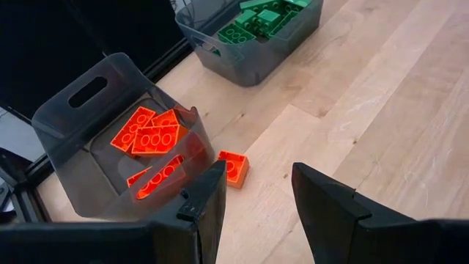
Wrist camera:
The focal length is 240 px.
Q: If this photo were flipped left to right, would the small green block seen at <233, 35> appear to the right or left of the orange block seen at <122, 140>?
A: left
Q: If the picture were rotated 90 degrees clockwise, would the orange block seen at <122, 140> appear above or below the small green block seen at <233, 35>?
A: above
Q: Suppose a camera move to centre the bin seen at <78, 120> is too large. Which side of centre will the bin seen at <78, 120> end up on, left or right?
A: right
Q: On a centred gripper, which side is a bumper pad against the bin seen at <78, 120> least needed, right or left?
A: right
